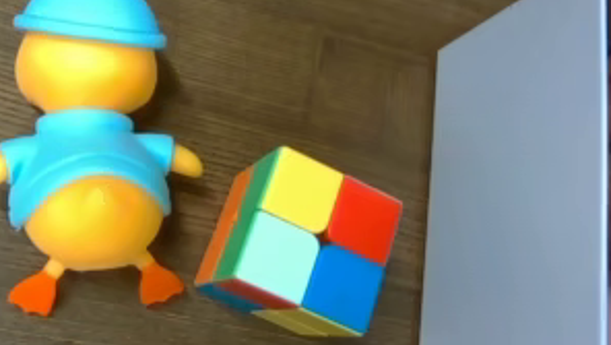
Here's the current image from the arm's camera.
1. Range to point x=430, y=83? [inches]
Around 12.9 inches.
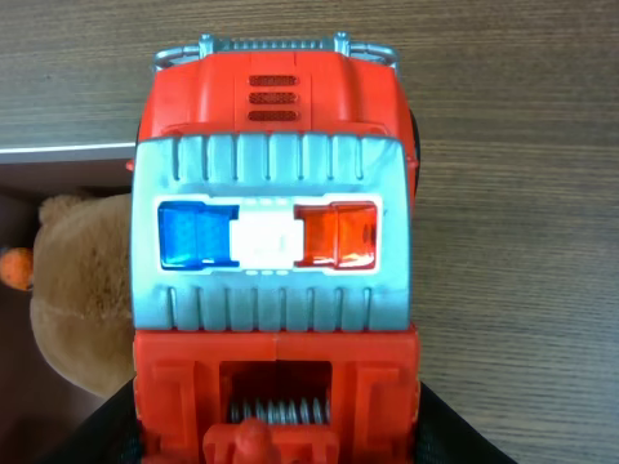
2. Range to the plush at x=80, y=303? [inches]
Around 6.2 inches.
